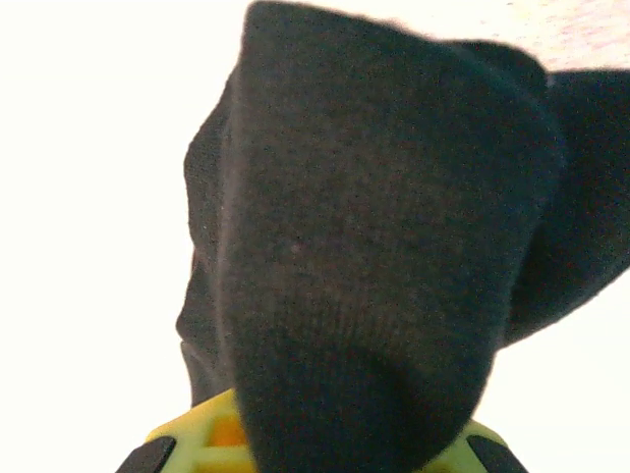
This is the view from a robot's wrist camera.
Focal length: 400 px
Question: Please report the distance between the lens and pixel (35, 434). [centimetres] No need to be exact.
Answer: 29

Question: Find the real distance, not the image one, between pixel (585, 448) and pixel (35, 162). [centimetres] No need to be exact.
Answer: 45

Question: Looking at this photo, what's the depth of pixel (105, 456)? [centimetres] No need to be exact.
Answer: 28

